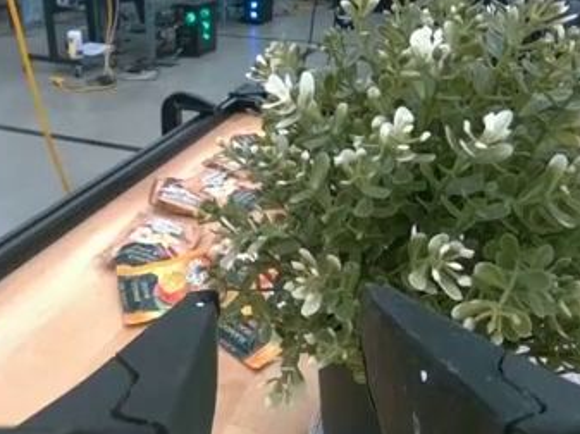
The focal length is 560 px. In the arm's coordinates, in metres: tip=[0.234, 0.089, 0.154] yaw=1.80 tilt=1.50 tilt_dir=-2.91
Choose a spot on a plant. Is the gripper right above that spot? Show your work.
Plant: pixel (455, 157)
Going straight down, the gripper lands: below the picture
Offset right in the picture ≈ 0.054 m
Offset up in the picture ≈ 0.059 m
Picture right, in the arm's axes = (cos(yaw), sin(yaw)) = (cos(1.80), sin(1.80)) = (-0.227, 0.974)
Picture up, in the arm's axes = (-sin(yaw), cos(yaw)) = (-0.974, -0.227)
Move = offset right × picture right + offset up × picture up = 0.054 × (-0.227, 0.974) + 0.059 × (-0.974, -0.227) = (-0.070, 0.039) m
New position = tip + move = (0.234, 0.089) + (-0.070, 0.039) = (0.164, 0.128) m
Distance to move = √((-0.070)² + 0.039²) = 0.080 m
Lined up (within 0.02 m)? 0.080 ≥ 0.02, so no
